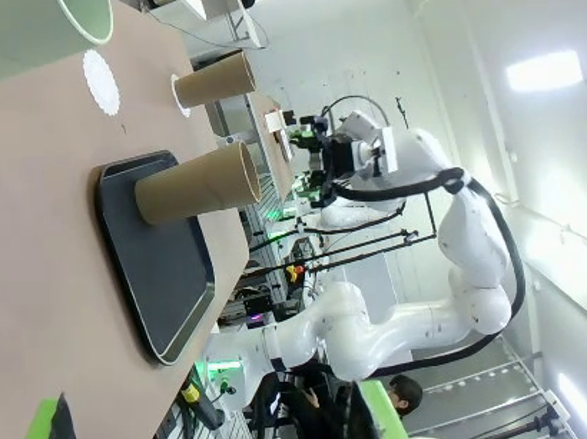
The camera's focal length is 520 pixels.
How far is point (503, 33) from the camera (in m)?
3.179
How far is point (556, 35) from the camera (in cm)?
251.9
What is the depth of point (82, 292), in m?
0.516
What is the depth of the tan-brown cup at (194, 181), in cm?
69.0
